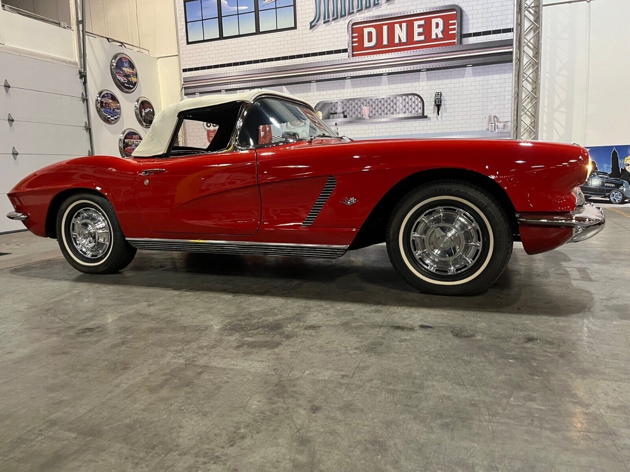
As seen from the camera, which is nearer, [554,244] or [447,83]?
[554,244]

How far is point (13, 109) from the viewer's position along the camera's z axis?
8445 millimetres

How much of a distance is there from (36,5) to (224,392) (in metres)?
14.7

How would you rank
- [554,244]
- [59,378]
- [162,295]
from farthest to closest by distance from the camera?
1. [162,295]
2. [554,244]
3. [59,378]

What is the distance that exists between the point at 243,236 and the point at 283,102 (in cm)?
120

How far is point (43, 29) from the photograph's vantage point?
29.9 feet

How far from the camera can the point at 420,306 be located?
257cm

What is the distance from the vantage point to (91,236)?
12.2ft

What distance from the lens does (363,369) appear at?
5.85 feet

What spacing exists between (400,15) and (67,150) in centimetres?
800

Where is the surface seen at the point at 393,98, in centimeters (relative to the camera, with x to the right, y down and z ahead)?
(180, -314, 988)

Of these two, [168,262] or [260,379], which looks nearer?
[260,379]

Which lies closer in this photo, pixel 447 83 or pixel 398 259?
pixel 398 259

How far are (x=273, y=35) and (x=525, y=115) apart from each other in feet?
20.2

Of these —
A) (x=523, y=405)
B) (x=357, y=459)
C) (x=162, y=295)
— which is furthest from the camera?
(x=162, y=295)

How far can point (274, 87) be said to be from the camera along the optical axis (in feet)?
35.6

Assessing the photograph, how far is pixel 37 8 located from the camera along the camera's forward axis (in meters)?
12.1

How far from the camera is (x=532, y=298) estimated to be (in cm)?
266

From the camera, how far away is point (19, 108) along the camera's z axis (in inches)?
337

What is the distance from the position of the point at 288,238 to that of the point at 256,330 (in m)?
0.83

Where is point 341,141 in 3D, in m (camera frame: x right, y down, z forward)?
(0.21, -0.76, 3.48)

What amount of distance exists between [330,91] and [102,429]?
9.81 metres

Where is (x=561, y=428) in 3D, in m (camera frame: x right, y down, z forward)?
(0.77, 0.60, 1.35)
